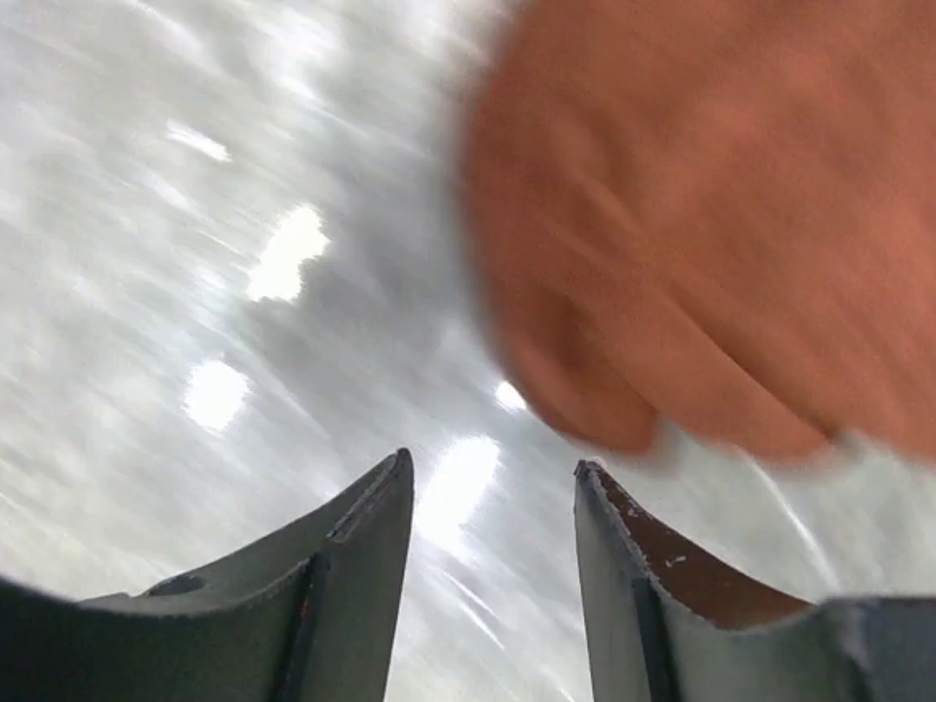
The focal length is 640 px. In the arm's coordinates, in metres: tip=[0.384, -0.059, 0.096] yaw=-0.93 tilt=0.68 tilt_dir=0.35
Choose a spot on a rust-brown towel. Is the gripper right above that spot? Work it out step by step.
Rust-brown towel: at (745, 208)
Spot straight below the gripper: (450, 391)
Offset right in the image ≈ 0.110 m
Offset up in the image ≈ 0.066 m
Image right, in the arm's axes = (cos(yaw), sin(yaw)) = (cos(-0.93), sin(-0.93)) = (0.598, -0.802)
Image up, in the arm's axes = (-sin(yaw), cos(yaw)) = (0.802, 0.598)
Move = offset right × image right + offset up × image up = 0.110 × (0.598, -0.802) + 0.066 × (0.802, 0.598) = (0.119, -0.049) m
Target = tip + move = (0.384, -0.059) + (0.119, -0.049) = (0.503, -0.108) m
Length of the move = √(0.119² + (-0.049)²) = 0.129 m
Lined up (within 0.02 m)? 0.129 ≥ 0.02, so no
